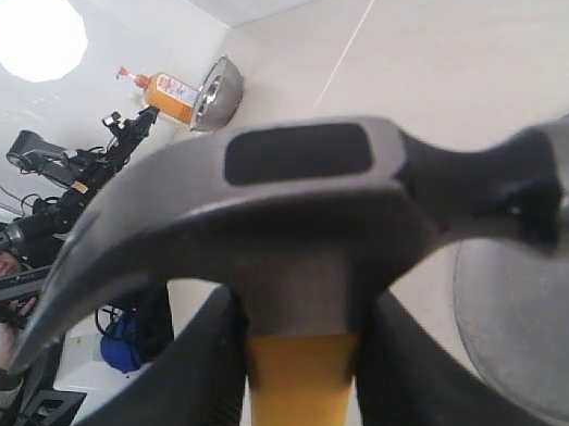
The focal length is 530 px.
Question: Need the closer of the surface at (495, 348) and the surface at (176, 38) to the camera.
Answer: The surface at (495, 348)

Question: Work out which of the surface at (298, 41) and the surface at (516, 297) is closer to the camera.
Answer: The surface at (516, 297)

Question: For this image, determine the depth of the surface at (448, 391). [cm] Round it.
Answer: 8 cm

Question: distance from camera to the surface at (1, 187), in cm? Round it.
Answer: 178 cm

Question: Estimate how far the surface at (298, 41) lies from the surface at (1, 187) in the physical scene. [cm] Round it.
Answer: 120 cm

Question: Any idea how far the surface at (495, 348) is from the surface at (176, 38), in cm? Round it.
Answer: 177 cm

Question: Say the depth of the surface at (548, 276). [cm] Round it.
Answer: 35 cm

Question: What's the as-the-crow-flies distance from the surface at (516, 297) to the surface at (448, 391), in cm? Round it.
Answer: 31 cm

